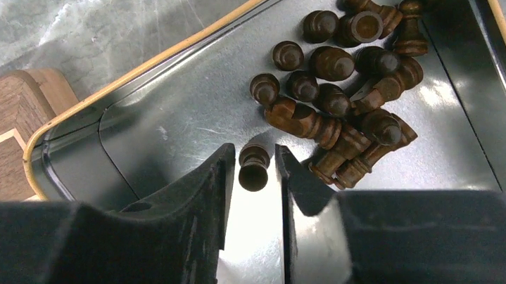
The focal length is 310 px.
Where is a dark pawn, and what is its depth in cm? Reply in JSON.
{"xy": [321, 22], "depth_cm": 13.2}
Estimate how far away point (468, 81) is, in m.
0.151
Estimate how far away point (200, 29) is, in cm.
16.1
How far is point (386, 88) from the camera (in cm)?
14.2
